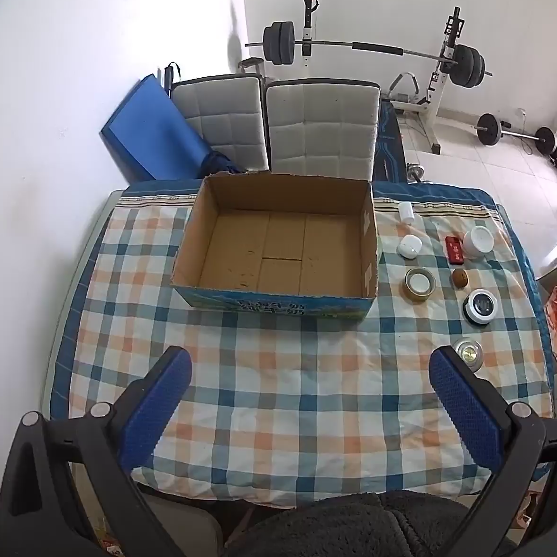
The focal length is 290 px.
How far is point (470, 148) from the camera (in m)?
1.940
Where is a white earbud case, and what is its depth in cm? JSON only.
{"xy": [409, 244], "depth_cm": 55.9}
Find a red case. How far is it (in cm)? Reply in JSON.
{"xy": [454, 249], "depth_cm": 55.4}
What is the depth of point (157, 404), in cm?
7.7
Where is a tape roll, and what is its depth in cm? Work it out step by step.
Pixel: (419, 284)
Edge pixels: (405, 274), (431, 293)
Size in pixels = √((431 − 405)² + (293 − 274)²) = 32 px
True size ≈ 6.0 cm
Depth = focal length × true size ÷ size in pixels = 290 × 6.0 ÷ 32 = 54.4 cm
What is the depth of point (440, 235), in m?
0.574
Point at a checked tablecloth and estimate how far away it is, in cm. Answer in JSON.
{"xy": [297, 391], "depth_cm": 41.6}
